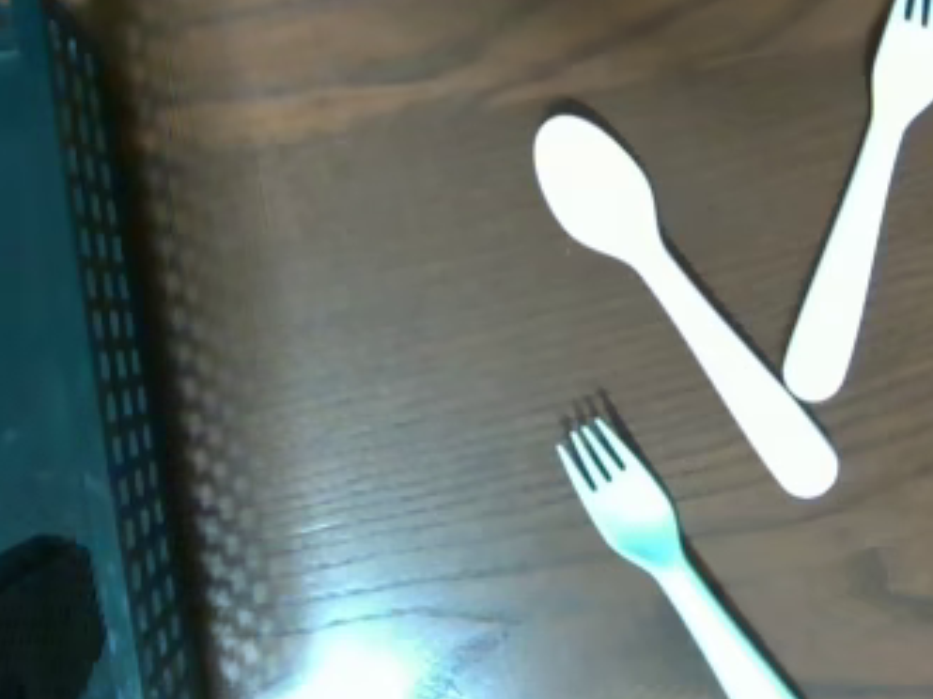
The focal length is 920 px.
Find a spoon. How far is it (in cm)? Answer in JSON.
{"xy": [593, 178], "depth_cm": 31.6}
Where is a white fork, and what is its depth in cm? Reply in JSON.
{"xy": [911, 63], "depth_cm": 32.3}
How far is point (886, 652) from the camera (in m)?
0.323
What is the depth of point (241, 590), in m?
0.314
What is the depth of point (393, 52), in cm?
32.2
